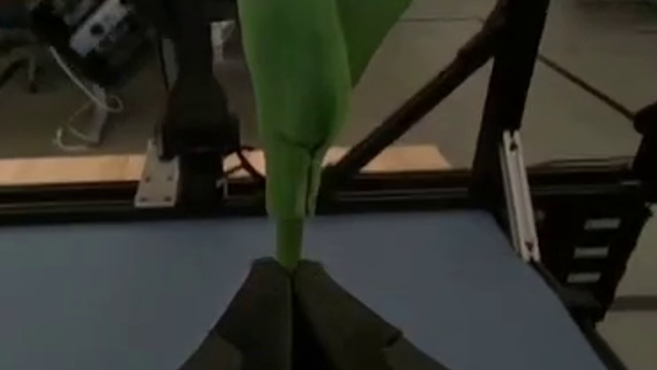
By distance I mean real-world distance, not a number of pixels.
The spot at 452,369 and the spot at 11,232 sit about 21 inches from each other.
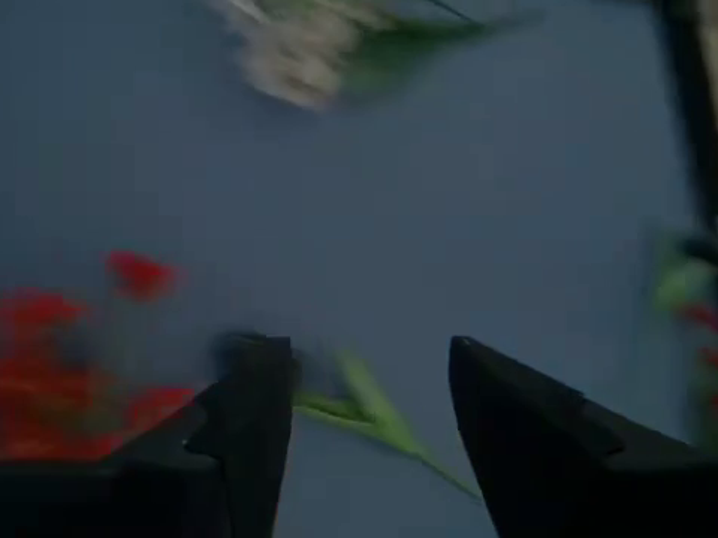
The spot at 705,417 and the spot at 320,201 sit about 21 inches from each other.
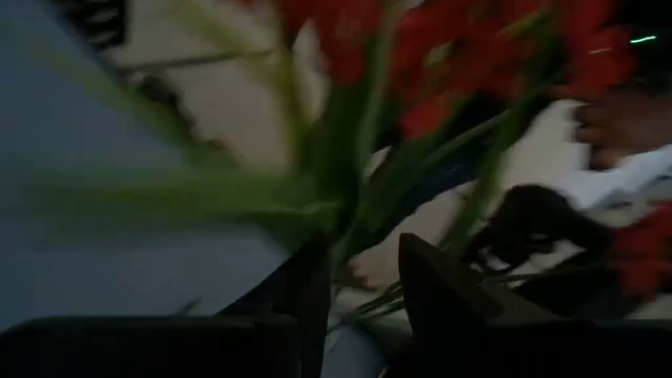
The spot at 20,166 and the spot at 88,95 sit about 5 inches from each other.
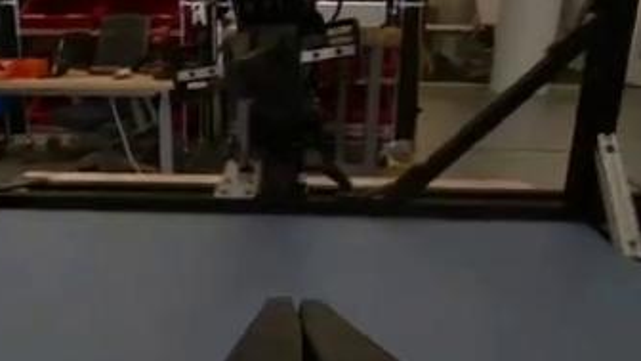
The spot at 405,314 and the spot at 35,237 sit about 16 inches from each other.
